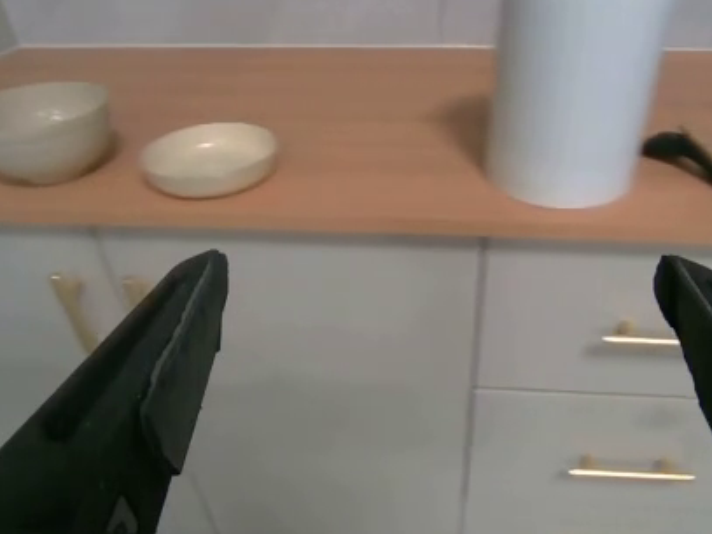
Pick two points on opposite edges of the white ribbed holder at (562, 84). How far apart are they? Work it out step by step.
Physical span ≈ 13.0 cm
Edges: (498, 79), (653, 92)
Span in the image = √((653 − 498)² + (92 − 79)²) = 156 px
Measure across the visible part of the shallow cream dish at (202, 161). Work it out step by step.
Physical span ≈ 13.3 cm
Edges: (139, 161), (275, 161)
Span in the image = 275 − 139 = 136 px
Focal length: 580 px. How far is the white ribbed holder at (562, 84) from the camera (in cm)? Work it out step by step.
Depth = focal length × physical span / span in the image = 580 × 13.0 / 156 = 48.3 cm
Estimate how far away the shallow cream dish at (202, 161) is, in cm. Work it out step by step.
Depth = focal length × physical span / span in the image = 580 × 13.3 / 136 = 56.7 cm
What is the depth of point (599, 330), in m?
0.60
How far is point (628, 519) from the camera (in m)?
0.84
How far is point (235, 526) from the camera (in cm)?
97.5
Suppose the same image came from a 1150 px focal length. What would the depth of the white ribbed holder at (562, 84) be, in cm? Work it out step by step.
Depth = focal length × physical span / span in the image = 1150 × 13.0 / 156 = 95.8 cm
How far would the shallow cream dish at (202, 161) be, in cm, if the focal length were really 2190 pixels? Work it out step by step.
Depth = focal length × physical span / span in the image = 2190 × 13.3 / 136 = 214.2 cm
